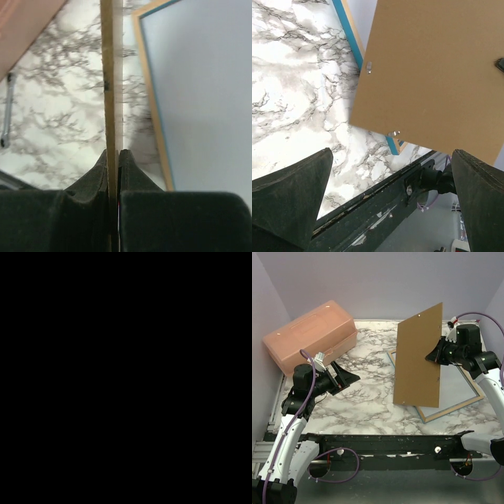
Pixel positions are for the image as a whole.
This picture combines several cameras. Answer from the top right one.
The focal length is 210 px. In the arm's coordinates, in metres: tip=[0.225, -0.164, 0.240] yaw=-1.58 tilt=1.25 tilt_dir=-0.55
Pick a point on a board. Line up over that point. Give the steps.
Board: at (452, 78)
Spot straight below the gripper: (254, 150)
Gap right in the picture: about 0.229 m
Gap up in the picture: about 0.124 m
Picture right, in the arm's axes = (cos(yaw), sin(yaw)) = (cos(-1.58), sin(-1.58)) = (-0.009, -1.000)
Picture up, in the arm's axes = (-sin(yaw), cos(yaw)) = (1.000, -0.009)
Move = gap right * picture right + gap up * picture up = 0.229 * (-0.009, -1.000) + 0.124 * (1.000, -0.009) = (0.122, -0.230) m
New position = tip + move = (0.225, -0.164) + (0.122, -0.230) = (0.347, -0.394) m
Length of the move = sqrt(0.122^2 + (-0.230)^2) = 0.260 m
Lined up before moving (within 0.02 m)? 0.260 >= 0.02, so no
